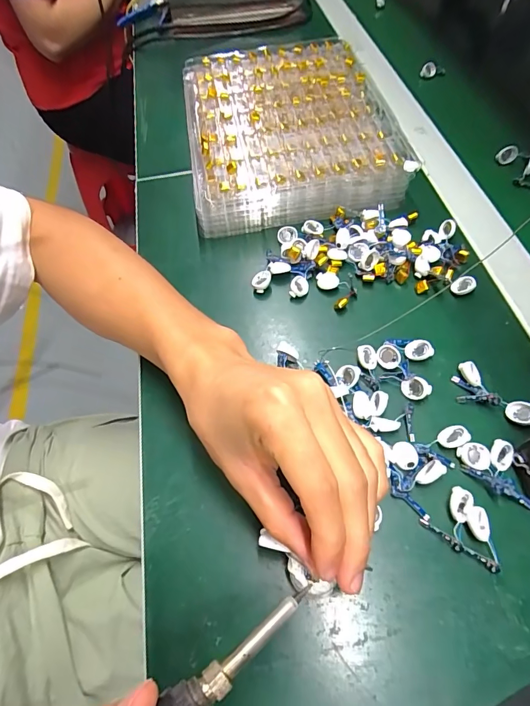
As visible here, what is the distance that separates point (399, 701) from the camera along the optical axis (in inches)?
8.03

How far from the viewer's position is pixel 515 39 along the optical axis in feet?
2.681

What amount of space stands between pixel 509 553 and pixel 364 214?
11.11 inches

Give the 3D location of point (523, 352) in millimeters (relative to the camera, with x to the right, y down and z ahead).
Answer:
(192, -1, 305)

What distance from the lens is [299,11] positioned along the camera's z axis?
61.9 cm

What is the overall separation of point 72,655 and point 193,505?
23.9 centimetres

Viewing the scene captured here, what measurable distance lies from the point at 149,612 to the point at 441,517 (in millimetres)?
177

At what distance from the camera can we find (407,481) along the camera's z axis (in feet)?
0.829

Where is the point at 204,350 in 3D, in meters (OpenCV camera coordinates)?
(-0.037, -0.002, 0.249)

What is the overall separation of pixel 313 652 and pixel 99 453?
32.4 centimetres

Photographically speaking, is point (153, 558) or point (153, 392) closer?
point (153, 558)

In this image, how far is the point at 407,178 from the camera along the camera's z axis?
1.219ft

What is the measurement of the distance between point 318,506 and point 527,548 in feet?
0.494

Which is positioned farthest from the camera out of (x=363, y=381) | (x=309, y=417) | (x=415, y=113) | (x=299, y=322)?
(x=415, y=113)

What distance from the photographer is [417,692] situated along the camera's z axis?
0.205 meters

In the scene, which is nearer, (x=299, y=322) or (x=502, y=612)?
(x=502, y=612)

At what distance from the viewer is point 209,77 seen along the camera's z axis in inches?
17.96

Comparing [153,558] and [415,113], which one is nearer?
[153,558]

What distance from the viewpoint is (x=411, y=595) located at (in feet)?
0.744

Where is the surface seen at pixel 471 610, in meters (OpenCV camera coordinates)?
(0.112, 0.140, 0.222)

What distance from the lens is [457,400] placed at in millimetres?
287

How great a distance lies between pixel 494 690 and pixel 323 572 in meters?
0.117

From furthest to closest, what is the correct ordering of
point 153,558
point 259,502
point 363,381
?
point 363,381 > point 153,558 > point 259,502
